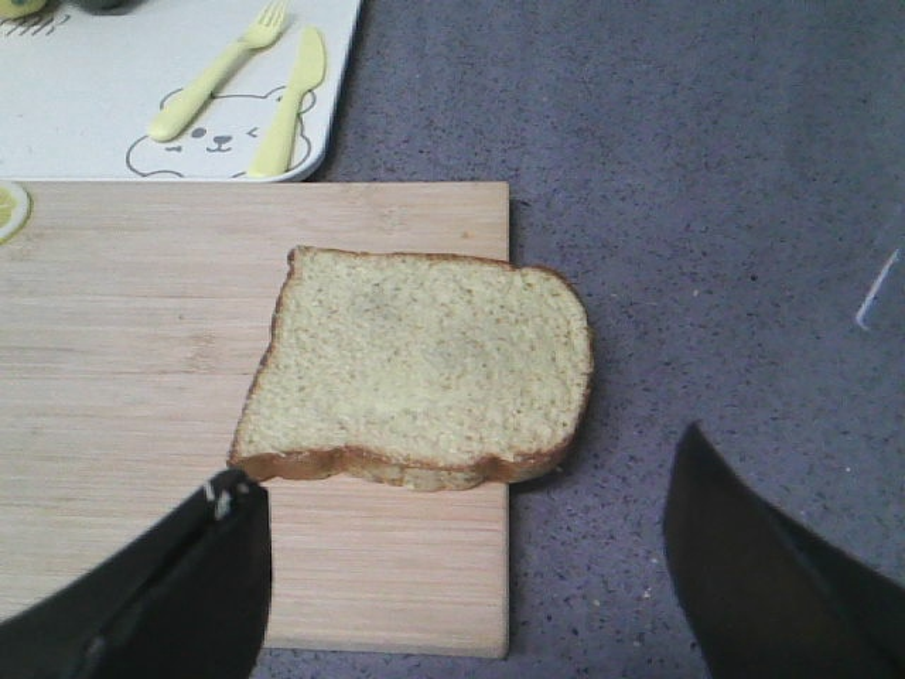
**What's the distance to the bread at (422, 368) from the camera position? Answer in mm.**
289 millimetres.

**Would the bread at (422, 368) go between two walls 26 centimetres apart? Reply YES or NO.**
YES.

